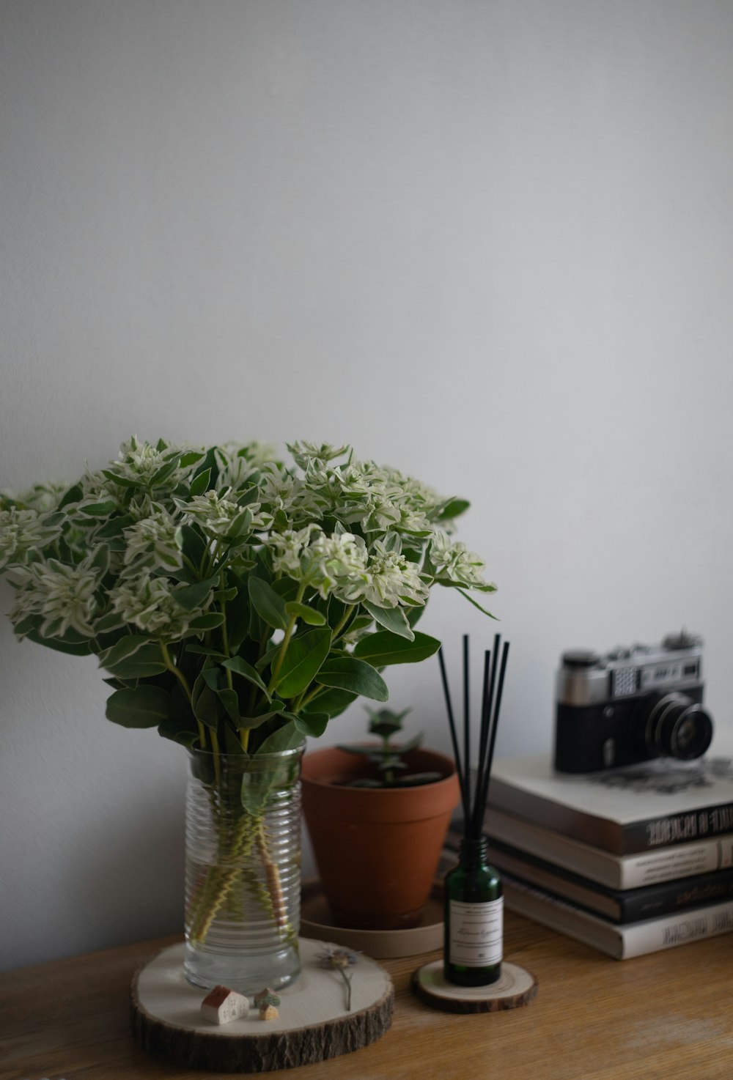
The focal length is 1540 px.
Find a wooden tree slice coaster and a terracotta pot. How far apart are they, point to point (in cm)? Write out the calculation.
Wooden tree slice coaster: at (253, 1034), depth ≈ 92.6 cm
Terracotta pot: at (377, 836), depth ≈ 106.8 cm
Gap in the image plane ≈ 11.9 cm
Depth gap = 106.8 - 92.6 = 14.2 cm
Straight-line distance = √(gap in the image plane² + depth gap²) = √(11.9² + 14.2²) = 18.5 cm
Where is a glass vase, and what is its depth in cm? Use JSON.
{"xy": [242, 870], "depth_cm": 96.9}
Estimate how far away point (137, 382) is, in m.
1.105
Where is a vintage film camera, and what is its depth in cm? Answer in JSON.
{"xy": [632, 705], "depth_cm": 123.0}
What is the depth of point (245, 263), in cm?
114.1
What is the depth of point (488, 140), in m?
1.253
